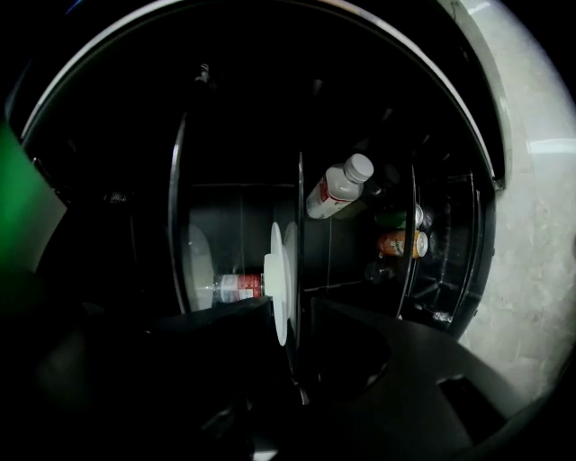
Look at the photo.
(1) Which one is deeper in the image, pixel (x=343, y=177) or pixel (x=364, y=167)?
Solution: Pixel (x=343, y=177).
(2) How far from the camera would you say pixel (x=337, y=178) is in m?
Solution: 0.200 m.
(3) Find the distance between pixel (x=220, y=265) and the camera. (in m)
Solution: 0.303 m.
